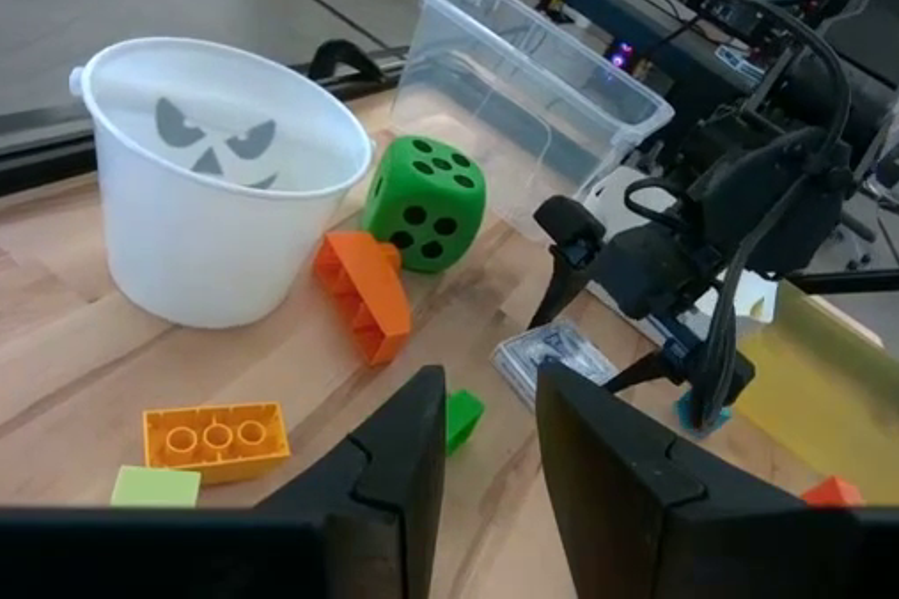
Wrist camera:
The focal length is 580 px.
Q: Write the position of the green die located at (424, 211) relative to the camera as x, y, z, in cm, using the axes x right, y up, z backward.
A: (-1.3, 5.5, -42.8)
